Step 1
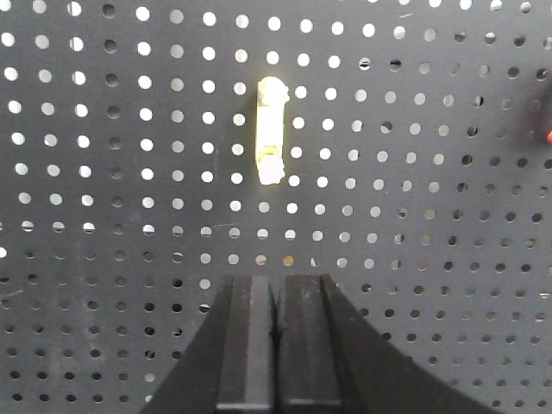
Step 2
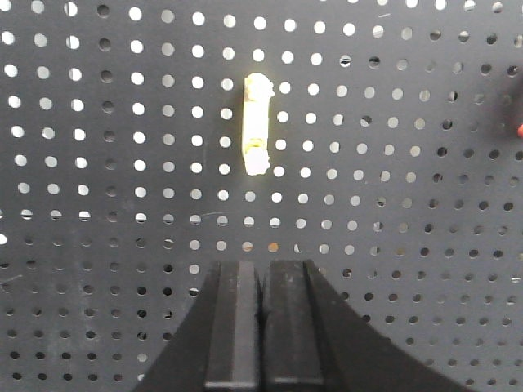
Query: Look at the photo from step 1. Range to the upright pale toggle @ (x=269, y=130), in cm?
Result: Roughly 21.7 centimeters.
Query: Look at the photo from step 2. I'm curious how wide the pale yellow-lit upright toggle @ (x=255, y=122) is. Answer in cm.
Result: It's about 1.3 centimeters across.
